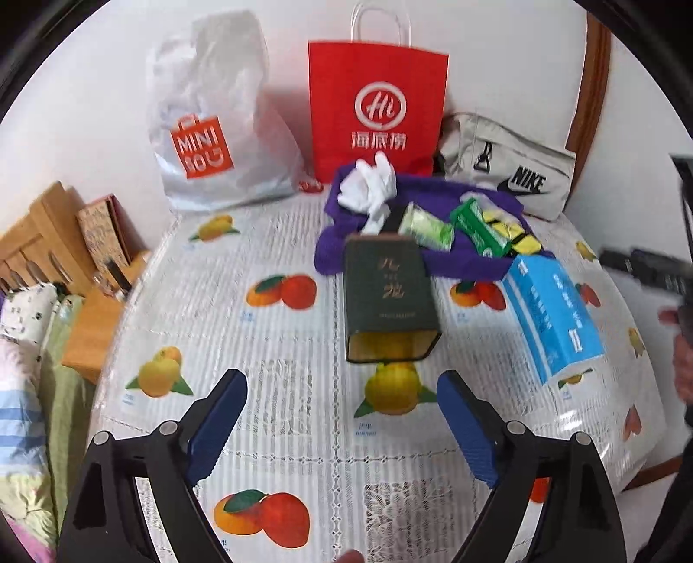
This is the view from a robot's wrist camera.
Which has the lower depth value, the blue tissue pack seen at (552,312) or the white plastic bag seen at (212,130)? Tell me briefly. The blue tissue pack is nearer.
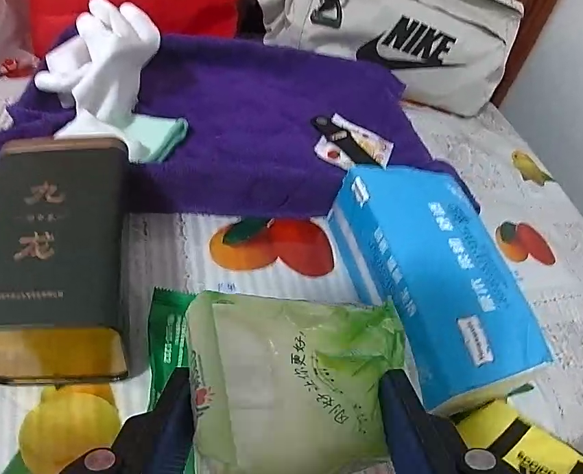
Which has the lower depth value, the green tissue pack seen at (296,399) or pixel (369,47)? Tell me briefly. The green tissue pack seen at (296,399) is nearer.
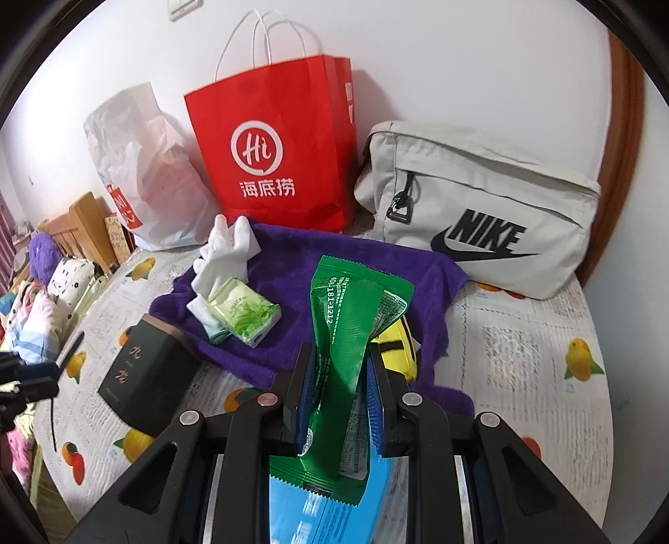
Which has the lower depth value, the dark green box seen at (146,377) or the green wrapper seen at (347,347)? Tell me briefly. The green wrapper is nearer.
